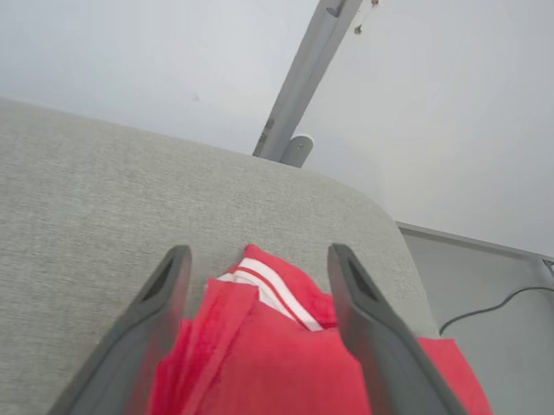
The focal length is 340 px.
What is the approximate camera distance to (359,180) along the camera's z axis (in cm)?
74.9

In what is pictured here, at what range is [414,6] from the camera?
47.1 cm

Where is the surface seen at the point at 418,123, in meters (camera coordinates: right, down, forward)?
(0.265, -0.159, 0.648)

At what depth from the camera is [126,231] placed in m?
0.25

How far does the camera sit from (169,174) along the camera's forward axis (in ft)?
1.03

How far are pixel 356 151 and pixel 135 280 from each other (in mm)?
541

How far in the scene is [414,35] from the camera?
50.6 centimetres

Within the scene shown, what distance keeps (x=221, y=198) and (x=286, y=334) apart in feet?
0.51

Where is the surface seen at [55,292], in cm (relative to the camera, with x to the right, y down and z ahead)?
(-14.1, 5.4, 20.4)

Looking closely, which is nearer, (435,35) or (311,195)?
(311,195)

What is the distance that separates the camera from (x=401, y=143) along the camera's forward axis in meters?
0.68

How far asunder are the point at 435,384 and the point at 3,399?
8.22 inches

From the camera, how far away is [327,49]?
1.624 ft

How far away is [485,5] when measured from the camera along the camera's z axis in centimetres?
48.9

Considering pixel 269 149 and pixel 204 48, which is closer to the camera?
pixel 204 48

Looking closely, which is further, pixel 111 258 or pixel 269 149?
pixel 269 149

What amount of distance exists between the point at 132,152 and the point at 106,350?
0.28 m

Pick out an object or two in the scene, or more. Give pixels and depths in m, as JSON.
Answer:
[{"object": "grey post", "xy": [320, 40], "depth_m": 0.482}]
